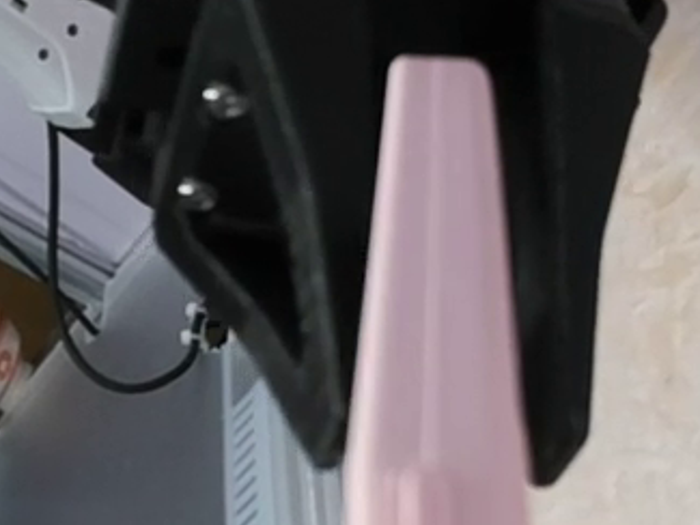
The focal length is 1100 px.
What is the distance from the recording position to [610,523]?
1.099ft

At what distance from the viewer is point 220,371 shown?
24.72 inches

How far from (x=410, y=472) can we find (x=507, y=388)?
13 millimetres

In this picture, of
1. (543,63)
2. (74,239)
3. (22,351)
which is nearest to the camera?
(543,63)

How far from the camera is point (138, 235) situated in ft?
2.949

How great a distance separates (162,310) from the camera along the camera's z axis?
2.504 ft

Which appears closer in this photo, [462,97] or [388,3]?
[462,97]

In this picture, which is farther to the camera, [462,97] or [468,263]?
[462,97]

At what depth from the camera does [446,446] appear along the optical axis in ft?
0.233

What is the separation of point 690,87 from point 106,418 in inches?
19.07

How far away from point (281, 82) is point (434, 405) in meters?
0.090

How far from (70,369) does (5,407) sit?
120 mm

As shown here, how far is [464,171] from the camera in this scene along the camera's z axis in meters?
0.104

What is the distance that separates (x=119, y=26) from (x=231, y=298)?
5.9cm

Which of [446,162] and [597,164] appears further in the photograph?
[597,164]

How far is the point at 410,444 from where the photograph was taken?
71mm

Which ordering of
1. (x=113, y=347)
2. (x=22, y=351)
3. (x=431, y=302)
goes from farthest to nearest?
1. (x=22, y=351)
2. (x=113, y=347)
3. (x=431, y=302)

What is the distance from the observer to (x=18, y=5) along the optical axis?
487mm

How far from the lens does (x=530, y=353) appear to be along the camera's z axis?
0.158m

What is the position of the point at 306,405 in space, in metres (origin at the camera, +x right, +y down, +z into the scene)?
(-0.006, 0.019, 0.149)

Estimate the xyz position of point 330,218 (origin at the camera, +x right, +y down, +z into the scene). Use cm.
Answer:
(-0.3, -0.6, 14.9)

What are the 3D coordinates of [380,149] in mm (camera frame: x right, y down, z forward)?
(4, -16, 156)

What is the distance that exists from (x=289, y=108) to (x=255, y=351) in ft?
0.125
